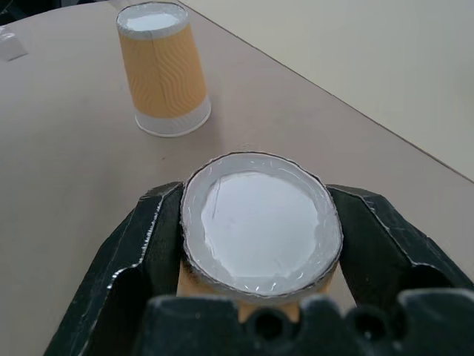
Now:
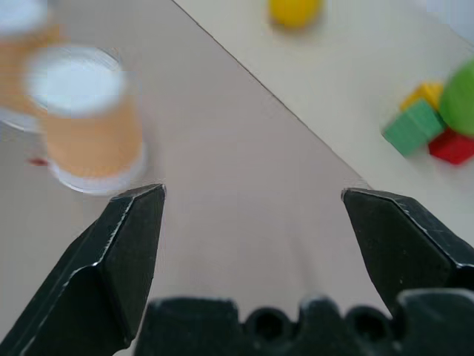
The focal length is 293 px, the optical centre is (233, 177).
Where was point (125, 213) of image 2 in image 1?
on the gripper
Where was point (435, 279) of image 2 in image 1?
on the gripper
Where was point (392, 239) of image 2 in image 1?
on the gripper
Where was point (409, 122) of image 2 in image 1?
out of view
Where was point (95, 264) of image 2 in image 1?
on the gripper
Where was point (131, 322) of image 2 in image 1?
on the gripper
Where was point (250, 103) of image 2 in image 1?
out of view
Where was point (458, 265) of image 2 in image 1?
on the gripper
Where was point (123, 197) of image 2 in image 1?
on the gripper
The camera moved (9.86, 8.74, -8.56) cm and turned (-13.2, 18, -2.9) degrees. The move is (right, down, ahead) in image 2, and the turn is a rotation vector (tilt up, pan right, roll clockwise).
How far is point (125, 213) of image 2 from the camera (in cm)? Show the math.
Match in image 1: it moves with the camera, so can't triangulate
Depth ≈ 7.0 cm
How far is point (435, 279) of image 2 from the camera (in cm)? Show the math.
Match in image 1: it moves with the camera, so can't triangulate
Depth ≈ 6.1 cm
